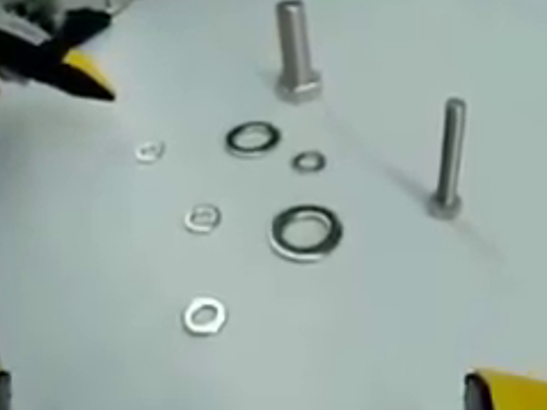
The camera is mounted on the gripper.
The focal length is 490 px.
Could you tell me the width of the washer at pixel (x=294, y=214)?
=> Close to 3.5 centimeters.
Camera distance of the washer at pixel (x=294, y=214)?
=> Close to 24.5 centimeters.
